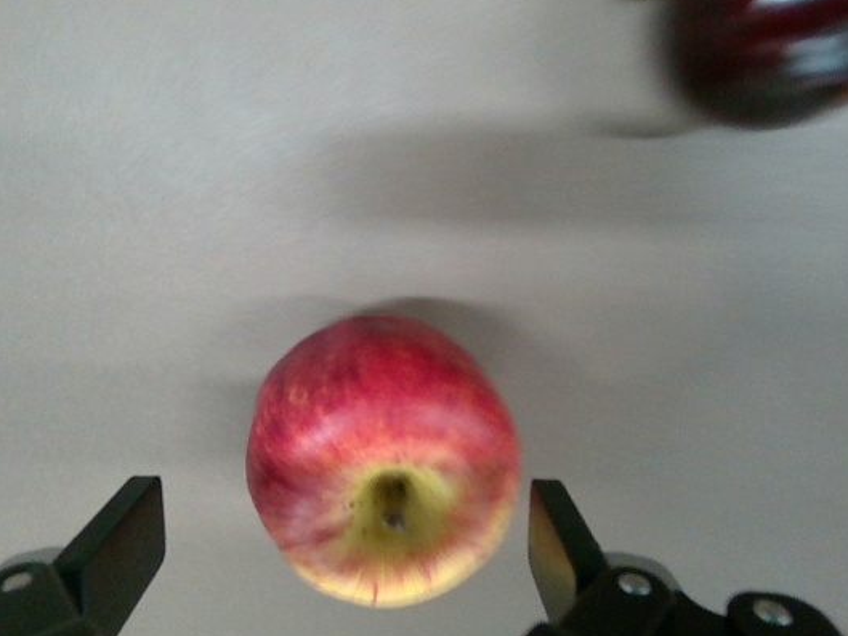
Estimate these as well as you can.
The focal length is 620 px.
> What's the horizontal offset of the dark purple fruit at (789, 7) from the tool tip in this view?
3.9in to the right
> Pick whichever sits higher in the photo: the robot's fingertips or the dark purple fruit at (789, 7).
the dark purple fruit at (789, 7)
